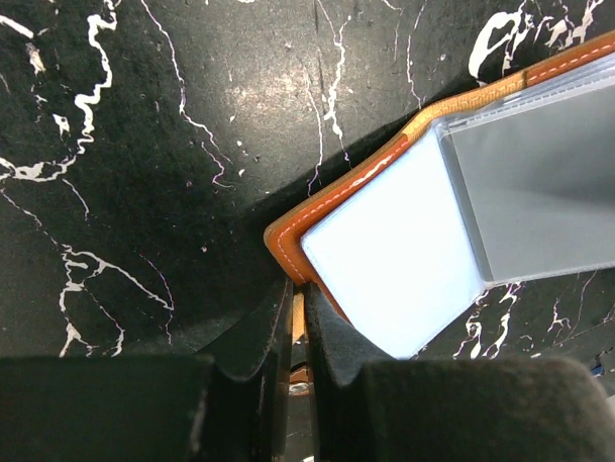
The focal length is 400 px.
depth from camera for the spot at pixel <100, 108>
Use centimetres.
9.9 centimetres.
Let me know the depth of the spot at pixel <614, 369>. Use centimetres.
33.3 centimetres.
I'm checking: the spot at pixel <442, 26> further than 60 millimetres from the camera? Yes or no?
Yes.
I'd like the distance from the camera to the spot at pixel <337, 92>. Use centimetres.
11.9 centimetres.
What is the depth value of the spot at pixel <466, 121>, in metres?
0.134 metres.
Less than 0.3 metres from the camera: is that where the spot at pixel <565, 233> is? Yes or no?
Yes.
